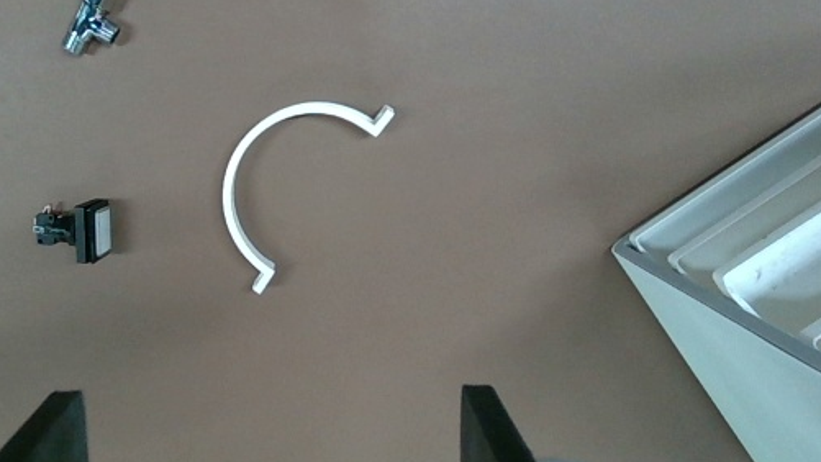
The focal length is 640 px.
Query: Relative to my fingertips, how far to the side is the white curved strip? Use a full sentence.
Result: To be in line with the white curved strip, the fingertips should slide 5.9 centimetres right.
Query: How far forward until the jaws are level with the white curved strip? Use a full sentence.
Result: Ignoring sideways offset, the white curved strip is ahead of the fingertips along the tool axis by 38.0 centimetres.
